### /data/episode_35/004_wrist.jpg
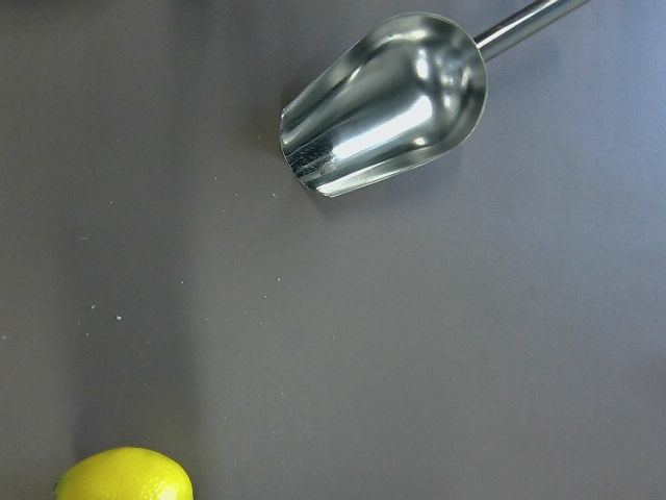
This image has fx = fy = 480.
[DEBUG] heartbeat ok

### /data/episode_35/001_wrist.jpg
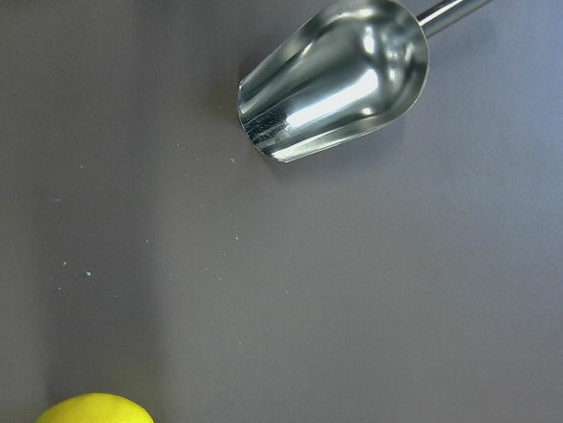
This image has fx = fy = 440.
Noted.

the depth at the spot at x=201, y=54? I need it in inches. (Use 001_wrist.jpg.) 13.7 inches
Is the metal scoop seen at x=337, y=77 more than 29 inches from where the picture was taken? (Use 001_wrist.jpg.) No
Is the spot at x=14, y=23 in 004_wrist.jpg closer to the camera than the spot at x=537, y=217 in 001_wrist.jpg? Yes
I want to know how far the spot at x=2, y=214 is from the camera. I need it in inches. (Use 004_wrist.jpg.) 13.1 inches
